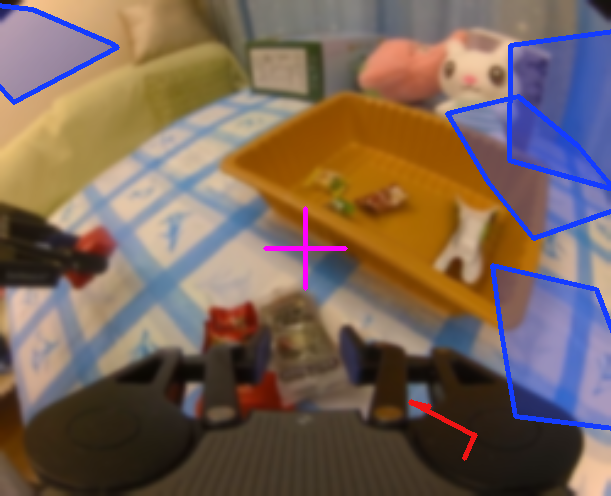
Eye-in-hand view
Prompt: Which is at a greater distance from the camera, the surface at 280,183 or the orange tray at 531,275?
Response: The surface at 280,183

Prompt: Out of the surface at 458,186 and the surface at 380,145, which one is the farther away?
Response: The surface at 380,145

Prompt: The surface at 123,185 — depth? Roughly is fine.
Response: Around 378 mm

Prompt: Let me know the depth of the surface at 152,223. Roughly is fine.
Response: Around 308 mm

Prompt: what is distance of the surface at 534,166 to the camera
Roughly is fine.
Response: Around 210 mm

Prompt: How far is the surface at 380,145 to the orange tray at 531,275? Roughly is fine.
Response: Around 252 mm

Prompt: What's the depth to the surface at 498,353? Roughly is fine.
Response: Around 176 mm

